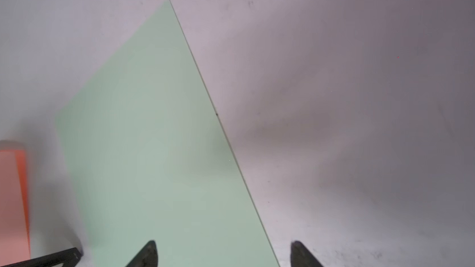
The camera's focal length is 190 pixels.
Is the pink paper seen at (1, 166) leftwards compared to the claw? Yes
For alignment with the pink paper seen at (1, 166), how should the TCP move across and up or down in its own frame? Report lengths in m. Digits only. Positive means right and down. -0.347, 0.077
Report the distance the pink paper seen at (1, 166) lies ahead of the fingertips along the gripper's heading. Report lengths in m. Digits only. 0.188
